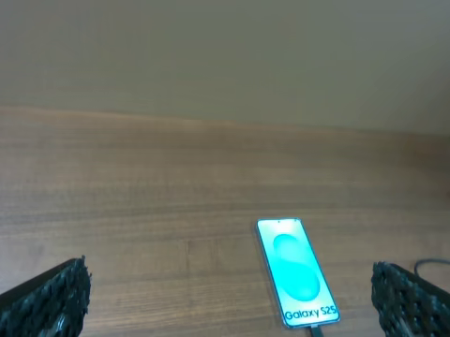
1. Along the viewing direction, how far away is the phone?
36.1 cm.
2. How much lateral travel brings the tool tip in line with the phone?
8.1 cm to the right.
